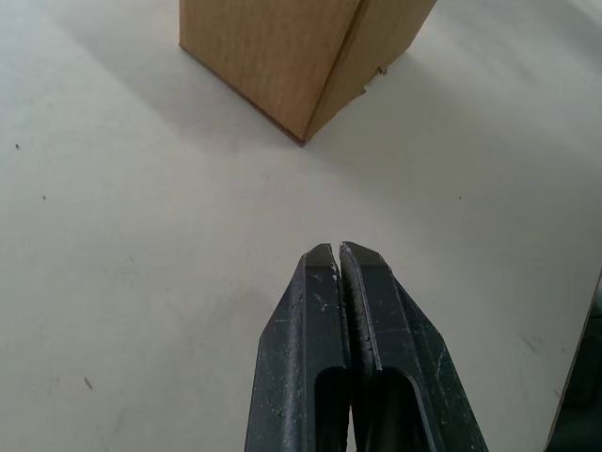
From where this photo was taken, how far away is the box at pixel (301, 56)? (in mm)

122

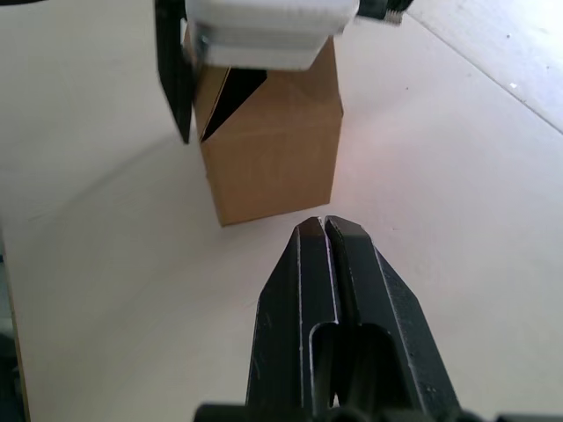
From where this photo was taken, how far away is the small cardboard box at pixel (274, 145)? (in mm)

151

